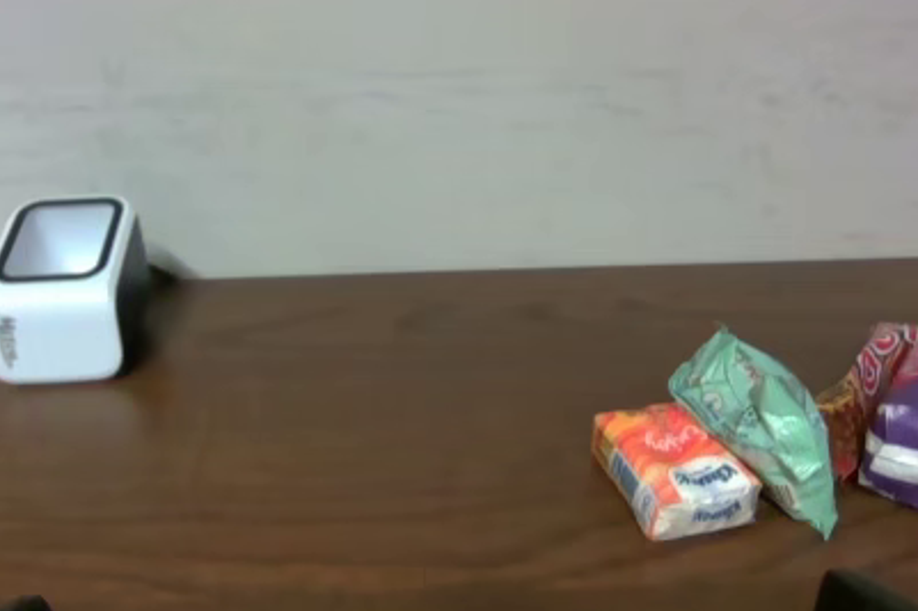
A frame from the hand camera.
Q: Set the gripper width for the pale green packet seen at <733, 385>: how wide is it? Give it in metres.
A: approx. 0.044 metres
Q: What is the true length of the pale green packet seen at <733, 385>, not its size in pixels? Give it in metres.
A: approx. 0.099 metres
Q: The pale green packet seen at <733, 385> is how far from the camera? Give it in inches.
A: approx. 14.8 inches
